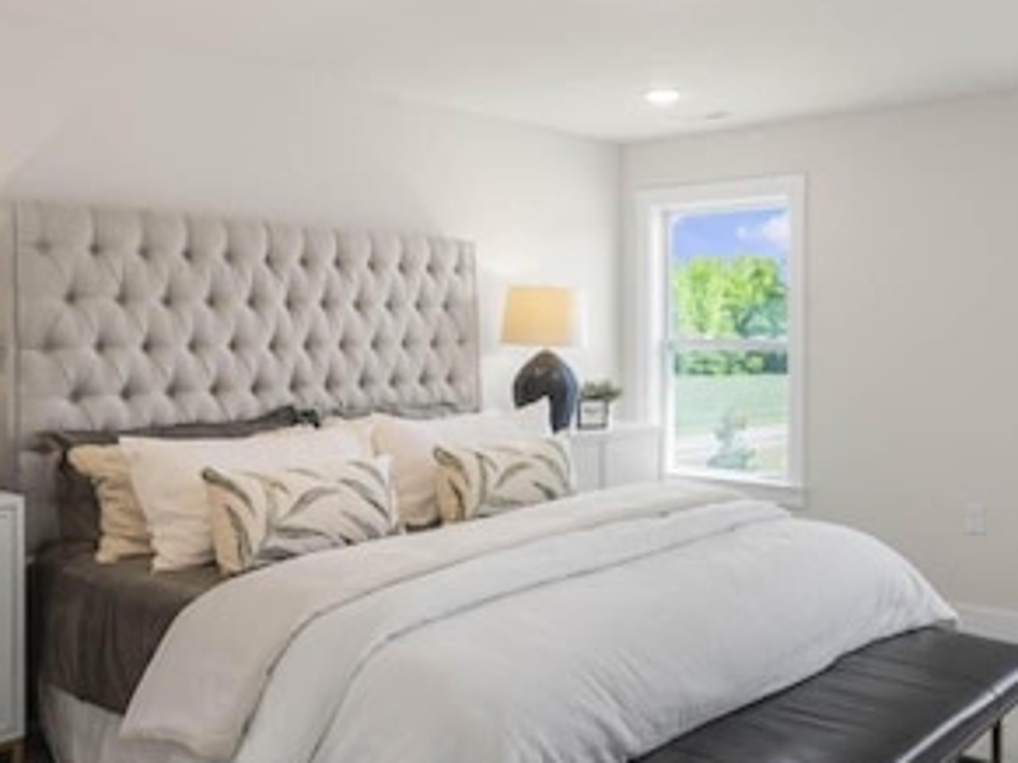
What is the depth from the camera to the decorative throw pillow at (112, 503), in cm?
308.8
